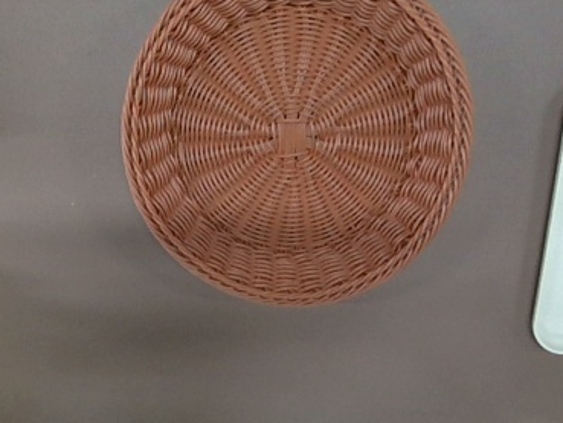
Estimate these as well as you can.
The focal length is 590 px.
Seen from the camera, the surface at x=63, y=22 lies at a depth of 21.3 in.
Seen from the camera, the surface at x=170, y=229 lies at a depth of 20.7 in.
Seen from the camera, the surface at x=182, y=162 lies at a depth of 21.8 in.
